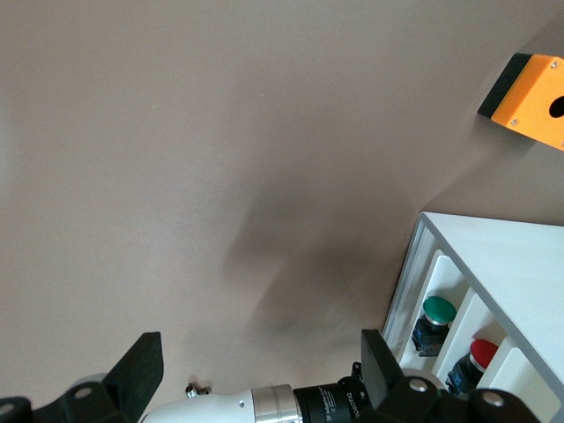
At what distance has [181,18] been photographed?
35.9 centimetres

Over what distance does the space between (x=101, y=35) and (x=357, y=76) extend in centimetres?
28.5

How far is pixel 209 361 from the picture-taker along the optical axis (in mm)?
628

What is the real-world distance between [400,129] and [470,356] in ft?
0.927

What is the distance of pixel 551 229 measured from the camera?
46.0 centimetres

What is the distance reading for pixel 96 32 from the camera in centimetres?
36.5

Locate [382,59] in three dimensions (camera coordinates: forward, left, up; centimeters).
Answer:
(37.7, -10.9, 17.1)

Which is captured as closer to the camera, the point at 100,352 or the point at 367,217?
the point at 367,217

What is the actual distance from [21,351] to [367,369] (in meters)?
0.732

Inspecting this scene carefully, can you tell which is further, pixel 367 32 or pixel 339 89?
pixel 339 89

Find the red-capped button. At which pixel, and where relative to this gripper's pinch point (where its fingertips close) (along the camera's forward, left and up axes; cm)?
(478, 355), offset (22.4, -23.3, -10.4)

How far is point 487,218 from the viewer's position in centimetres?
46.4

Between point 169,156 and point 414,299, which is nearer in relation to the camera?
point 169,156

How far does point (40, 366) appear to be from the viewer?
642mm

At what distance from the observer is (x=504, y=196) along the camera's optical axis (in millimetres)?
458

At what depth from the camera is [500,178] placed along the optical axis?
0.445 m

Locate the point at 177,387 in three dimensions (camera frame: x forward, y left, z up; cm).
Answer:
(66.8, 21.0, -34.5)

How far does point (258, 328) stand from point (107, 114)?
39.9 centimetres
